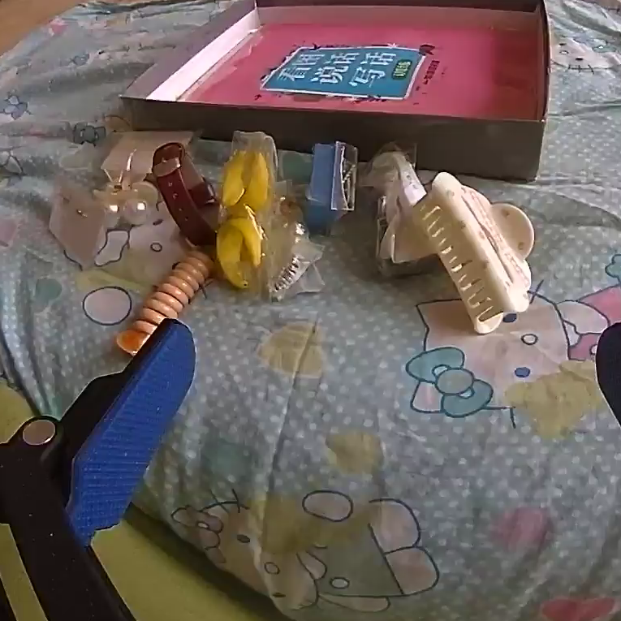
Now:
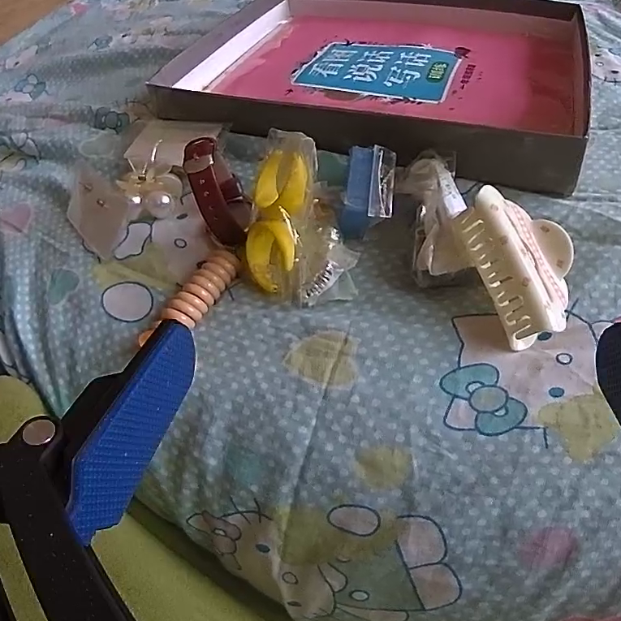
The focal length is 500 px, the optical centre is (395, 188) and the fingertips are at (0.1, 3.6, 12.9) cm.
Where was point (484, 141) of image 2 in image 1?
[445, 132]
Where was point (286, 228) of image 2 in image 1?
[252, 225]
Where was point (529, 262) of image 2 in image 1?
[488, 245]
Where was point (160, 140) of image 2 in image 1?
[135, 149]
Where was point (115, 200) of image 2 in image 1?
[93, 209]
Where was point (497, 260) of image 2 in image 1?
[456, 245]
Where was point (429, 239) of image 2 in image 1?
[390, 228]
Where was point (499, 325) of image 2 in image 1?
[463, 309]
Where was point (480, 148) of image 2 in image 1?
[441, 139]
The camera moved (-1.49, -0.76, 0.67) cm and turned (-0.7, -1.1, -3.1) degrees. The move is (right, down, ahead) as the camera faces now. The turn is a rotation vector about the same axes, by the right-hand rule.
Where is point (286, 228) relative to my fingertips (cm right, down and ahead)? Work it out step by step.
Same point in image 1: (252, 225)
Lens distortion: too large to triangulate
Estimated depth ≈ 23.6 cm
Right of the camera = (x − centre x) × depth / focal length = (286 − 395) × 23.6 / 500 = -5.1 cm
Down from the camera = (y − centre y) × depth / focal length = (228 − 188) × 23.6 / 500 = 1.9 cm
Offset = (right, down, depth) − fingertips = (-5.1, 1.9, 23.6) − (0.1, 3.6, 12.9) = (-5.2, -1.7, 10.7) cm
Would the fingertips close on that exact spot? no
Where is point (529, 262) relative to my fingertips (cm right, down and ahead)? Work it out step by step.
Same point in image 1: (488, 245)
Lens distortion: too large to triangulate
Estimated depth ≈ 21.8 cm
Right of the camera ≈ 6.1 cm
Down from the camera ≈ 3.3 cm
Offset = (right, down, depth) − fingertips = (6.1, 3.3, 21.8) − (0.1, 3.6, 12.9) = (6.0, -0.3, 8.9) cm
Would the fingertips close on that exact spot? no
